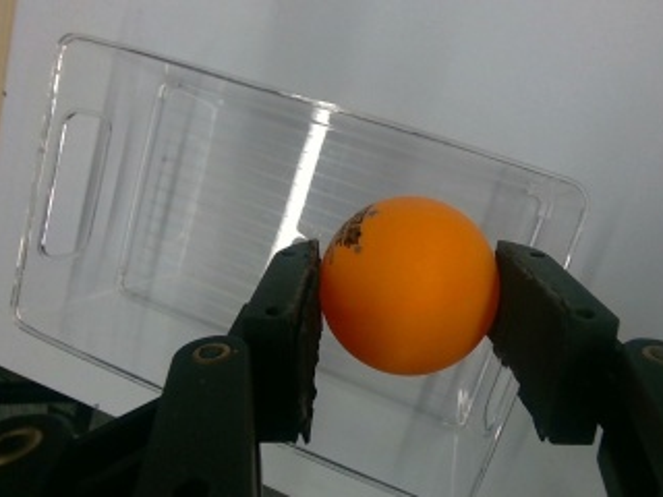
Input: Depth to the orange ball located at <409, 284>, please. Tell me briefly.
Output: Roughly 75 mm from the viewpoint.
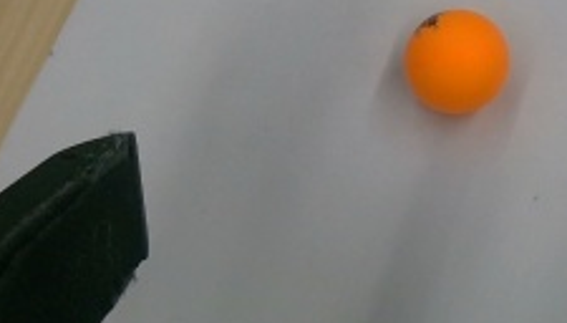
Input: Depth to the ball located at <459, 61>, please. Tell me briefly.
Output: Roughly 189 mm from the viewpoint.
